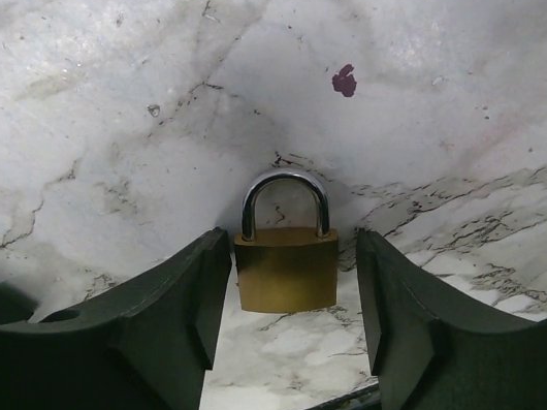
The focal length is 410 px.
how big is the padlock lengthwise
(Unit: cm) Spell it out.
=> five centimetres
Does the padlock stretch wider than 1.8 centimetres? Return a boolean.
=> true
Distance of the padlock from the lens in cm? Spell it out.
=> fourteen centimetres
